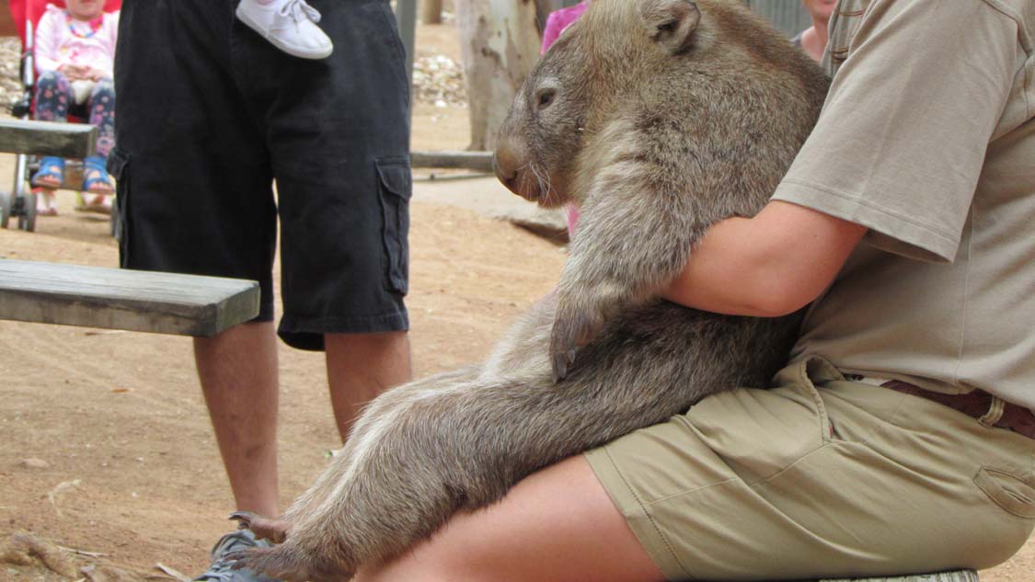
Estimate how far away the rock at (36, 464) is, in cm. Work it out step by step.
Edge pixels: (19, 462), (50, 464)
True size ≈ 10.9 cm
Apparent size = sqrt((50 - 19)^2 + (464 - 462)^2) = 31 px
Focal length ≈ 1230 px
Distance from the camera = focal length * true size / apparent size = 1230 * 10.9 / 31 = 432.5 cm
